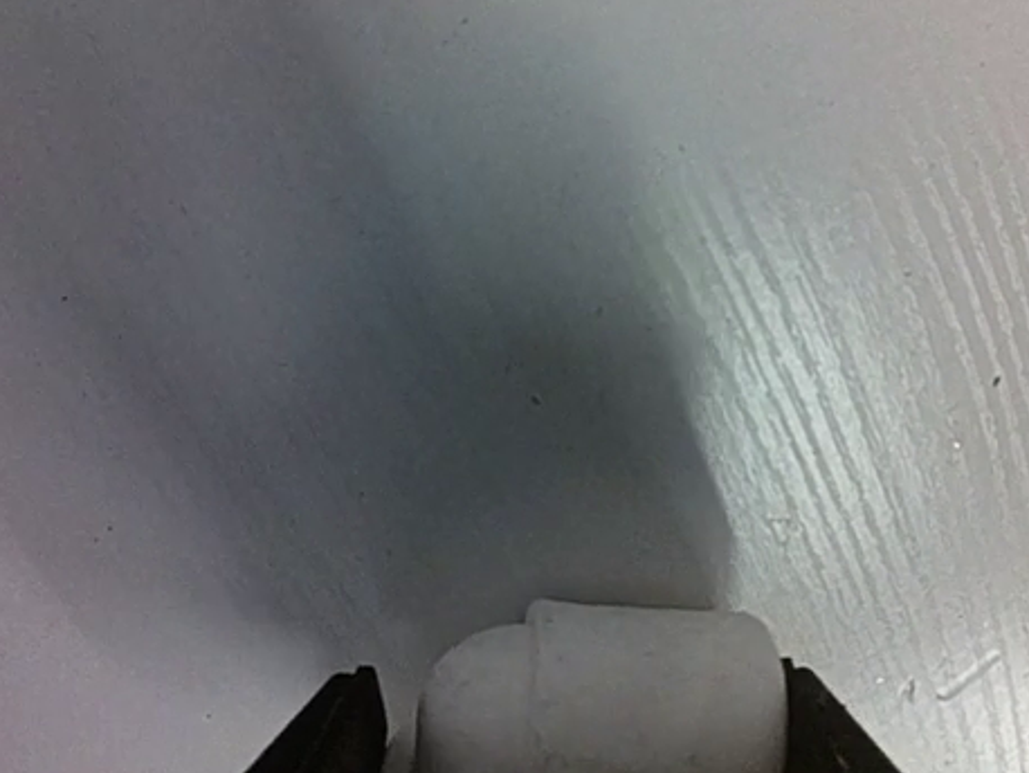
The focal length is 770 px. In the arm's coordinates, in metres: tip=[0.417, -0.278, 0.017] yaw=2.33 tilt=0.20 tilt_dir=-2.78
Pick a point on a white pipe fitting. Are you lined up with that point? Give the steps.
White pipe fitting: at (609, 731)
Where the gripper would land: (581, 703)
Error right in the picture: about 0.001 m
Error up in the picture: about 0.010 m (measured in the arm's xy plane; from this camera angle, the point appears below the landing spot)
Picture right, in the arm's axes = (cos(yaw), sin(yaw)) = (cos(2.33), sin(2.33)) = (-0.688, 0.725)
Picture up, in the arm's axes = (-sin(yaw), cos(yaw)) = (-0.725, -0.688)
Move = error right * picture right + error up * picture up = 0.001 * (-0.688, 0.725) + 0.010 * (-0.725, -0.688) = (-0.008, -0.006) m
Goal = tip + move = (0.417, -0.278) + (-0.008, -0.006) = (0.409, -0.284) m
Distance to move = sqrt((-0.008)^2 + (-0.006)^2) = 0.010 m
Lined up (within 0.02 m)? 0.010 < 0.02, so yes
